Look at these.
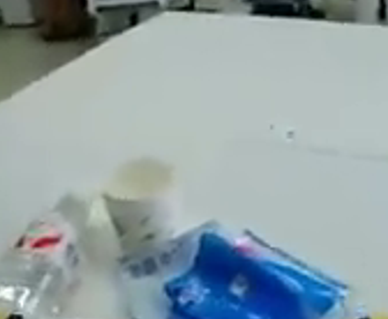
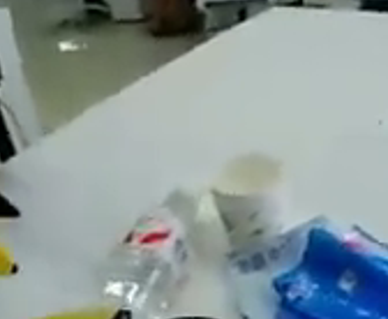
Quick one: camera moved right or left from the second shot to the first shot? right
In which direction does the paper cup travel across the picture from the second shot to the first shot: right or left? left
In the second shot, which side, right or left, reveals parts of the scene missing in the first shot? left
